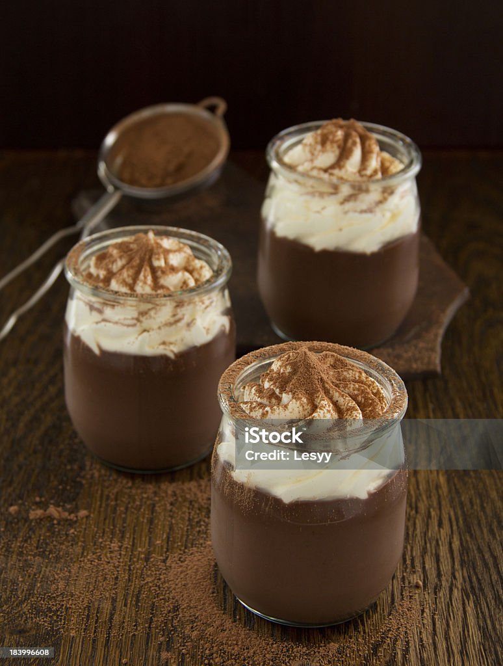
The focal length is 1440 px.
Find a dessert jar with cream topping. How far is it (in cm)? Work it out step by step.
Pixel: (318, 498)
Opposite edges: (305, 624), (312, 342)
Size in pixels = sqrt((312 - 305)**2 + (624 - 342)**2) = 282 px
True size ~ 9.3 cm
Distance from the camera = focal length * true size / size in pixels = 1440 * 9.3 / 282 = 47.5 cm
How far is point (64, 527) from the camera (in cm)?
54.7
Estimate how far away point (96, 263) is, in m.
0.57
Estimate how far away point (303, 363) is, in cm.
48.6
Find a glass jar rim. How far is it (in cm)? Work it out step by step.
Pixel: (318, 347)
Opposite edges: (223, 372), (406, 389)
Size in pixels = sqrt((406 - 223)**2 + (389 - 372)**2) = 184 px
True size ~ 6.3 cm
Distance from the camera = focal length * true size / size in pixels = 1440 * 6.3 / 184 = 49.3 cm
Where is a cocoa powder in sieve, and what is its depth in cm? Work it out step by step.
Pixel: (164, 150)
Opposite edges: (110, 165), (216, 136)
Size in pixels = sqrt((216 - 110)**2 + (165 - 136)**2) = 110 px
True size ~ 6.2 cm
Distance from the camera = focal length * true size / size in pixels = 1440 * 6.2 / 110 = 81.2 cm
